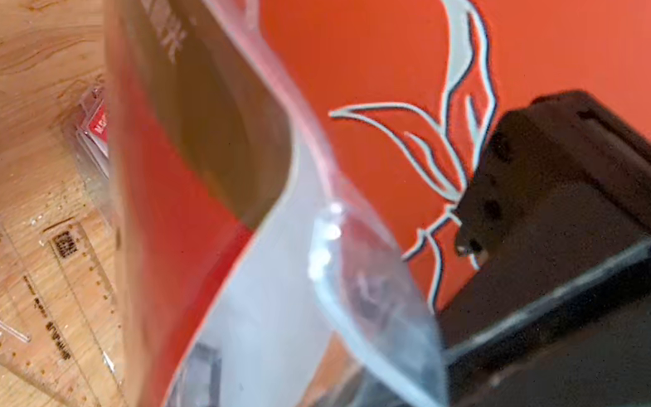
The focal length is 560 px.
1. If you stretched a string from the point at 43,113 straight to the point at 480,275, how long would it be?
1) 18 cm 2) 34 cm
2
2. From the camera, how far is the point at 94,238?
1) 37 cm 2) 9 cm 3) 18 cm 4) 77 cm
1
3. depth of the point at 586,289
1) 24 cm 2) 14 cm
2
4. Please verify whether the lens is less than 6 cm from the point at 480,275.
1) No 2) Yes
1
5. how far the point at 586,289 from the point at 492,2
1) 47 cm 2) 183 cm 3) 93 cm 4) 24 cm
1
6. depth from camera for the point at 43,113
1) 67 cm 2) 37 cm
2
